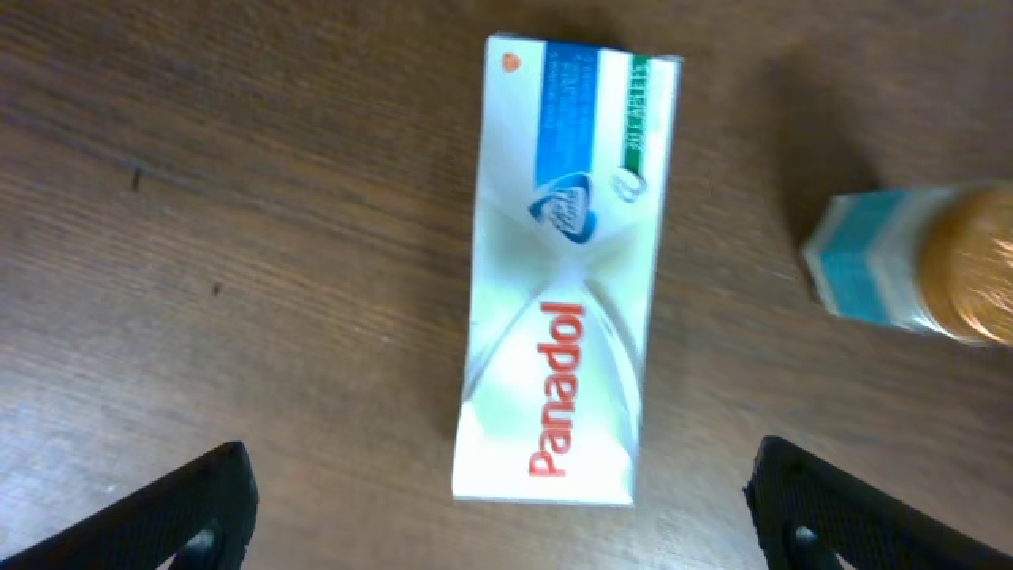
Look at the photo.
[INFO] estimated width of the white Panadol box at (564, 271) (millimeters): 49
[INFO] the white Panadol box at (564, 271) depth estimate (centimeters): 13.3
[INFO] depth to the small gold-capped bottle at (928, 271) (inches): 5.0
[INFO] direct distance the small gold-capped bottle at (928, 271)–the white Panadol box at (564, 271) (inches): 3.6
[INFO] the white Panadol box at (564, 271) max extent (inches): 4.8
